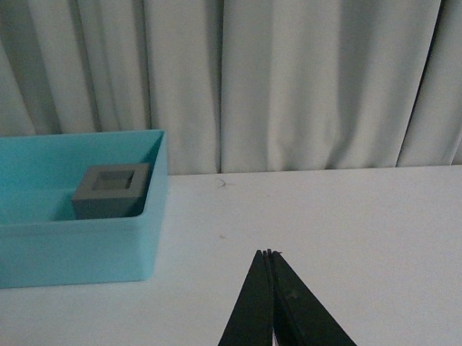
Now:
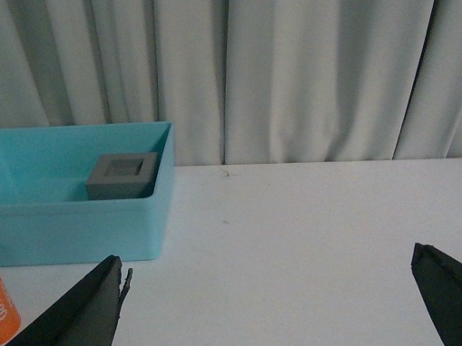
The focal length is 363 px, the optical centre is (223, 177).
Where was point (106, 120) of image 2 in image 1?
[95, 128]
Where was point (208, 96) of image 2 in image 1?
[203, 102]
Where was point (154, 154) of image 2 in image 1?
[146, 165]
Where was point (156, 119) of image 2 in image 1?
[148, 125]
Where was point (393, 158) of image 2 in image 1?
[397, 165]
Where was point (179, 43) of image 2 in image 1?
[171, 47]
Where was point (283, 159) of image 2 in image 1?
[282, 167]
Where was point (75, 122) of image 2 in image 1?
[62, 130]
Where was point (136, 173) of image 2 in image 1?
[126, 186]
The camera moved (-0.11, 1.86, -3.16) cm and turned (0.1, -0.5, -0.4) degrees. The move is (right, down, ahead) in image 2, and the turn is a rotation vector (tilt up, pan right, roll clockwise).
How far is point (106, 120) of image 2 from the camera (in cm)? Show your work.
Match in image 1: (95, 128)
Lens distortion: small
Corrected for the turn = (95, 128) rotated by (-0.1, 0.5, 0.4) degrees = (99, 128)
Disparity in y = 128 - 120 = 8 px, too small to triangulate
Estimated depth ~ 64.6 cm
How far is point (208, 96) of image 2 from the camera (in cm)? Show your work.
Match in image 1: (203, 102)
Lens distortion: small
Corrected for the turn = (203, 102) rotated by (-0.1, 0.5, 0.4) degrees = (207, 103)
Disparity in y = 103 - 96 = 7 px, too small to triangulate
Estimated depth ~ 62.7 cm
